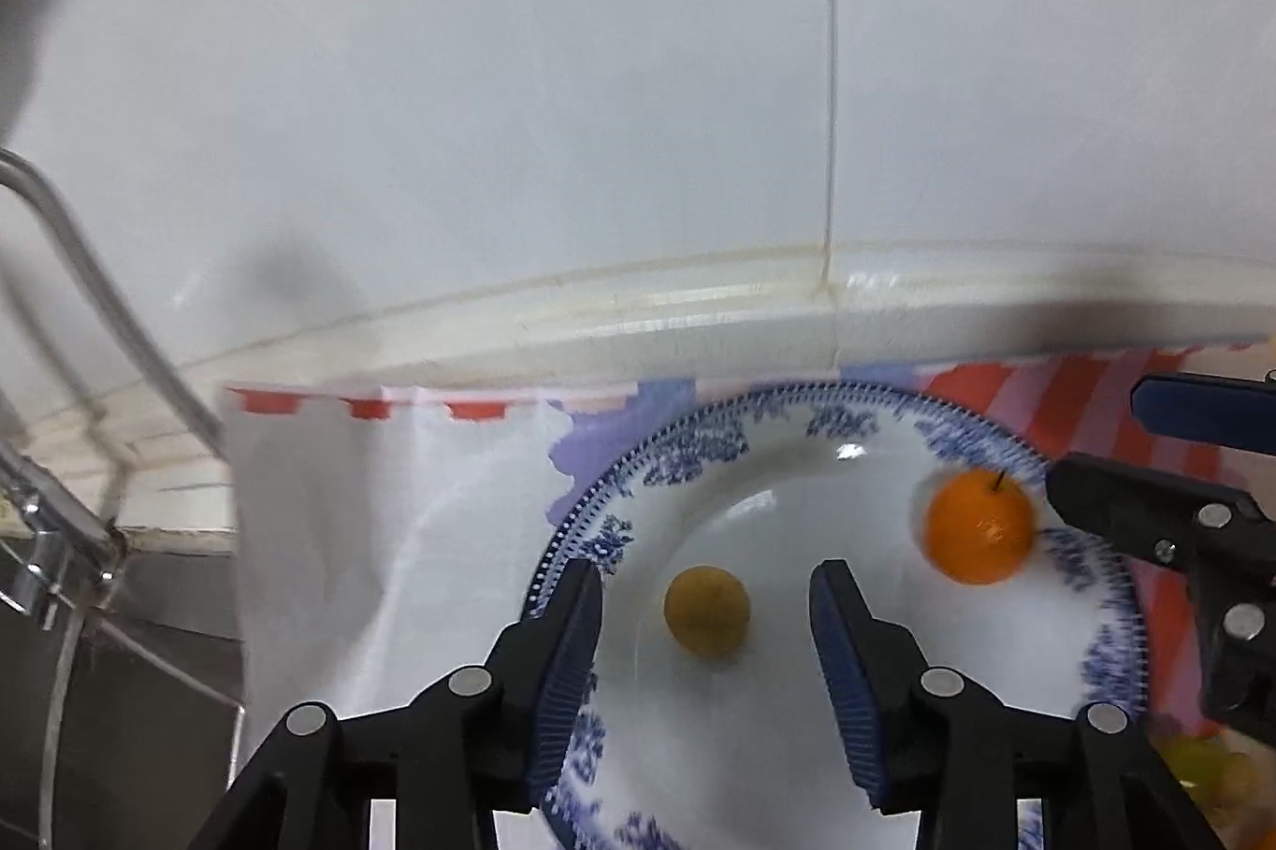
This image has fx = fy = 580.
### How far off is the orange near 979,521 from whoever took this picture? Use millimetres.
167 mm

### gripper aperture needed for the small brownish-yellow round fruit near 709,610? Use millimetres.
27 mm

